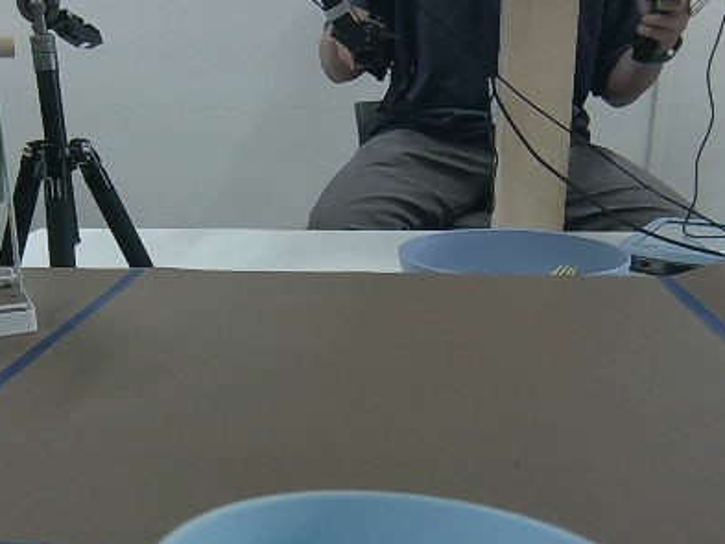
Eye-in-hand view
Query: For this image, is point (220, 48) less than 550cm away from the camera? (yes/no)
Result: yes
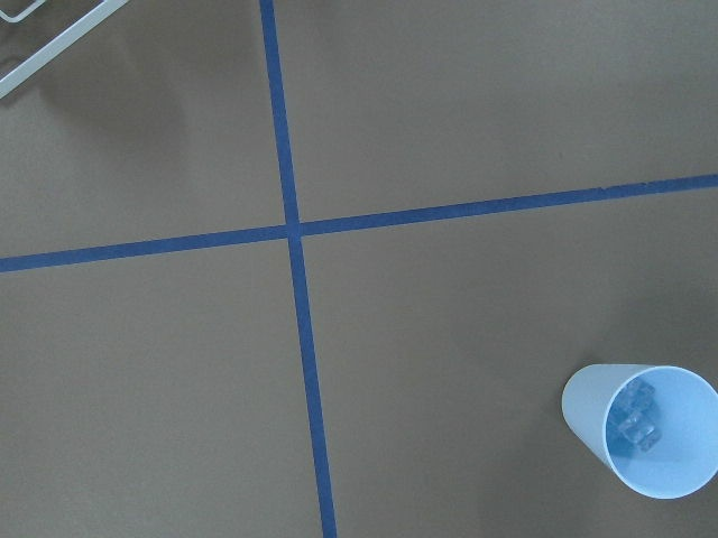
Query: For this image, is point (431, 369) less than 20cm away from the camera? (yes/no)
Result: no
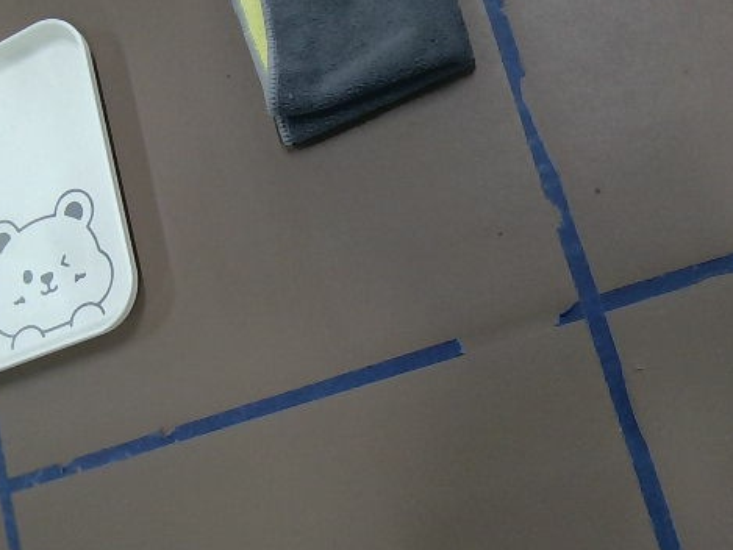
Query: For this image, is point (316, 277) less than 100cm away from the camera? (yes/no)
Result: yes
